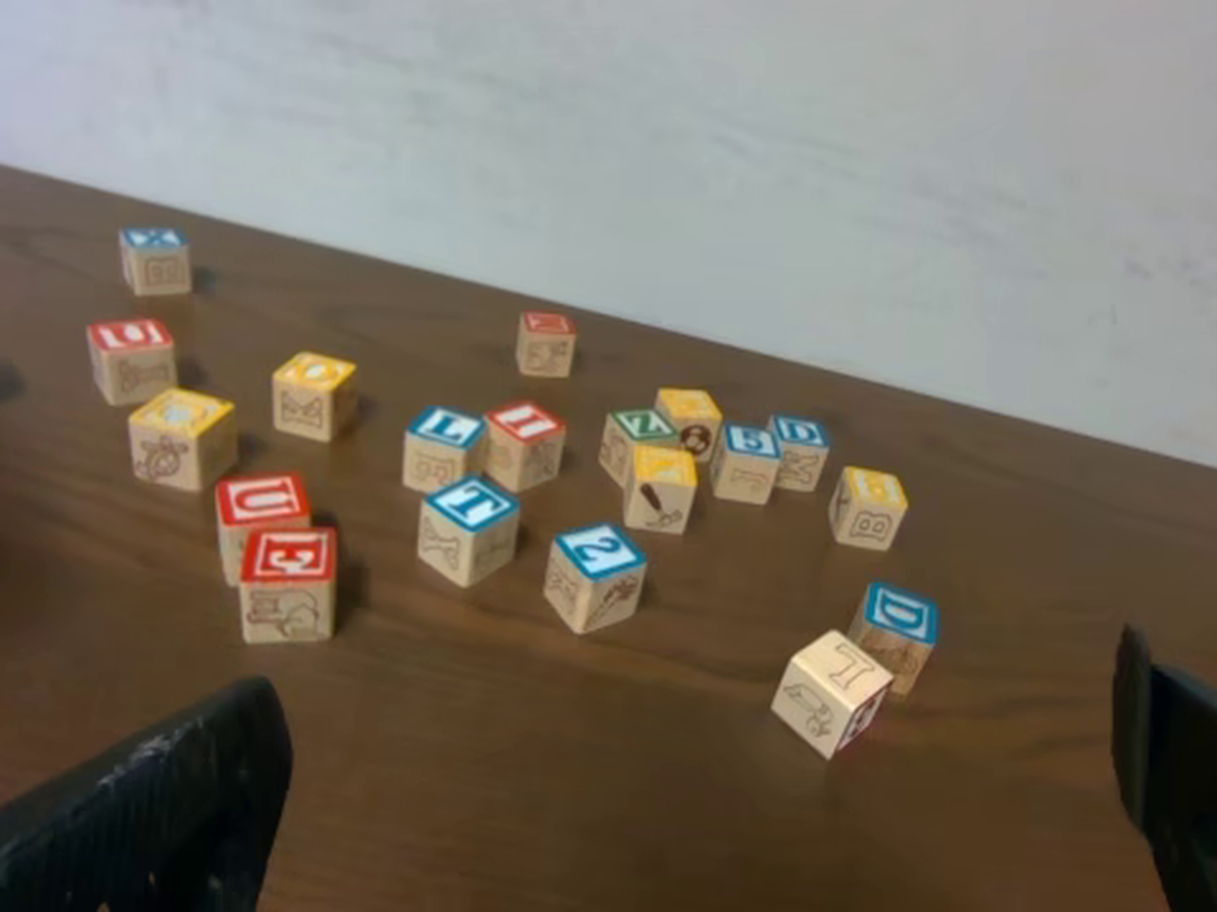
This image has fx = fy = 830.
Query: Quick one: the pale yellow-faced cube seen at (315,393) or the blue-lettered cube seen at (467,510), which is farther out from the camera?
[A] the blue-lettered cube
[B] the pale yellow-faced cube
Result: [B]
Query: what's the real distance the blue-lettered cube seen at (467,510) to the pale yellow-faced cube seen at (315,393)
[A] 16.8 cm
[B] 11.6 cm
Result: [B]
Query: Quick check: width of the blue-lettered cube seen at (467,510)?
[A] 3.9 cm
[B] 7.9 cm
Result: [A]
